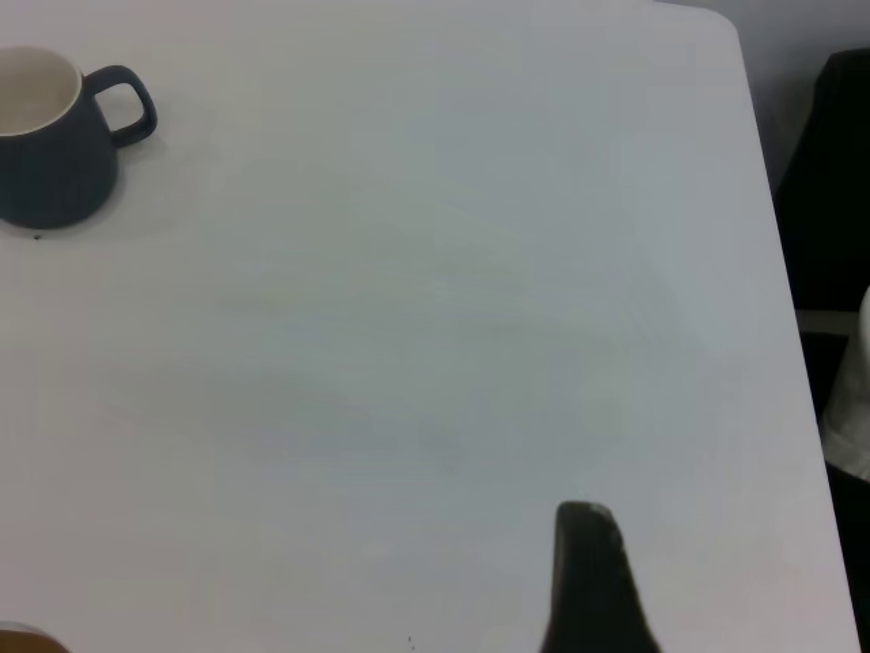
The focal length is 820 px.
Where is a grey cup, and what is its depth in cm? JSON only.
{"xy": [55, 148], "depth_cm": 48.9}
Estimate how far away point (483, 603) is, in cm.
44.7
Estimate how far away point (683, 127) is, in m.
0.641
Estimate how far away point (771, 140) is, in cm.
87.8
